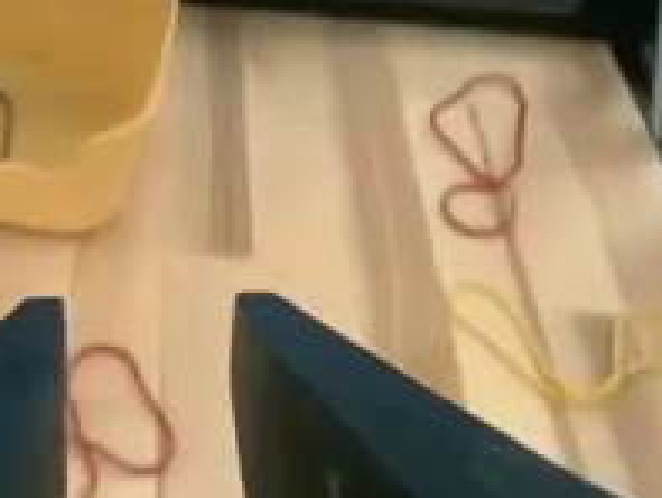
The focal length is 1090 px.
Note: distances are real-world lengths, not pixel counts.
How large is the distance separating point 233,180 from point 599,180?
203 mm

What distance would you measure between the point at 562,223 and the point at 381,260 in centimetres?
10.7

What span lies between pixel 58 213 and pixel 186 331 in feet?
0.272

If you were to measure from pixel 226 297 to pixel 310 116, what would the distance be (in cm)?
15.4

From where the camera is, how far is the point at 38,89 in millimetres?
593

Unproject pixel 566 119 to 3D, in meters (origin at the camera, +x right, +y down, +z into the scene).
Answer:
(0.131, -0.077, 0.679)

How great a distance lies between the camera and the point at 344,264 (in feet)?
1.823

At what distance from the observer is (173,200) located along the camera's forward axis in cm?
55.9

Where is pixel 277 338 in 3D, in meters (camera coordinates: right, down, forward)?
(-0.005, 0.008, 0.096)

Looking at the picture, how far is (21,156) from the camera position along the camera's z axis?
0.555m

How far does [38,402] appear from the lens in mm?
80

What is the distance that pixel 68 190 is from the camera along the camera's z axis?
497 millimetres

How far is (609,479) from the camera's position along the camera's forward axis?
0.501 meters

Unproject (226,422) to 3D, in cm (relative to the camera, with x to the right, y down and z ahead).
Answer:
(-4.6, 7.4, 47.4)

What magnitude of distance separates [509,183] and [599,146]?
0.071 m

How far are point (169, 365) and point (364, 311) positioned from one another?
10.1 cm

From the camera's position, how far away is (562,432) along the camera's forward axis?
0.514m

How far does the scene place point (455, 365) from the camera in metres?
0.526
